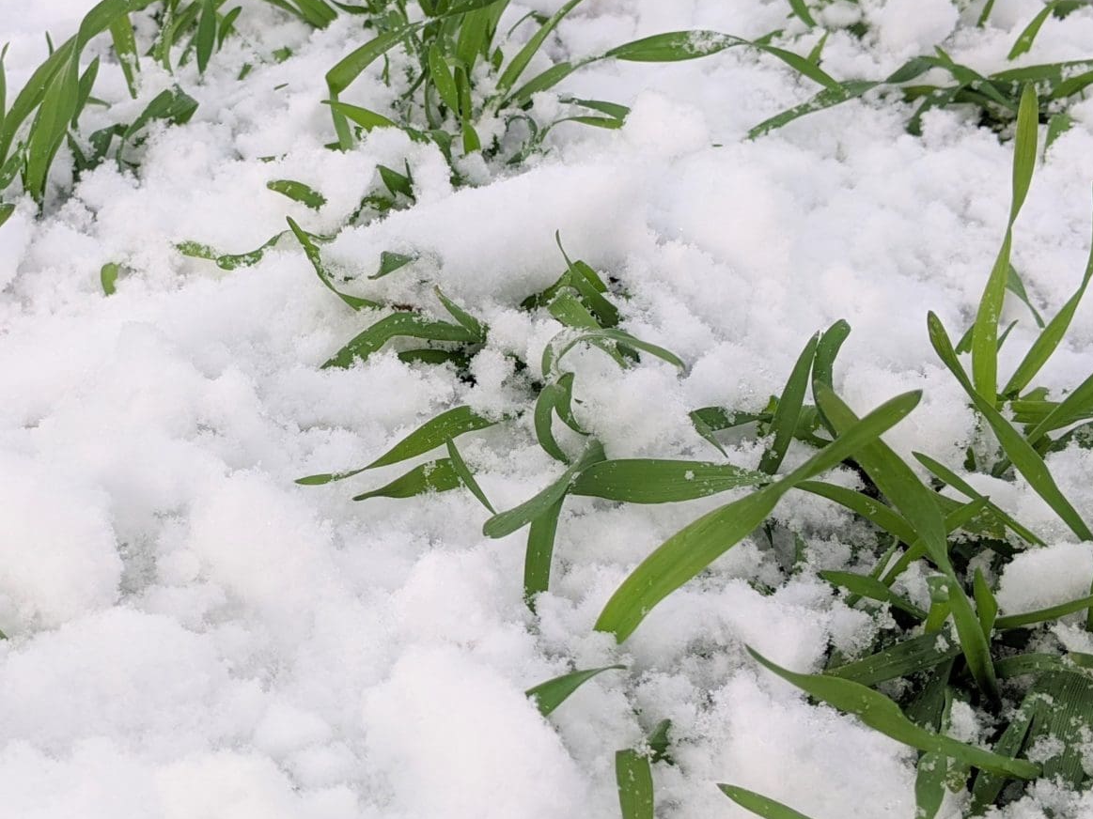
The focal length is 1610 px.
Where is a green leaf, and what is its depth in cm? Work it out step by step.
Pixel: (731, 526)
Endpoints: (594, 625), (916, 392)
Size in pixels = √((916 - 594)² + (625 - 392)²) = 397 px
True size ≈ 8.4 cm
Depth = focal length × true size / size in pixels = 1610 × 8.4 / 397 = 34.1 cm
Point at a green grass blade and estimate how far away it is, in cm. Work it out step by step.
Pixel: (895, 720)
Endpoints: (743, 648), (1037, 776)
Size in pixels = √((1037 - 743)² + (776 - 648)²) = 321 px
True size ≈ 6.7 cm
Depth = focal length × true size / size in pixels = 1610 × 6.7 / 321 = 33.6 cm
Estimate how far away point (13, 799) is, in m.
0.318
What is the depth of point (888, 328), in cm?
42.2
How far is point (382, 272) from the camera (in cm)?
42.5
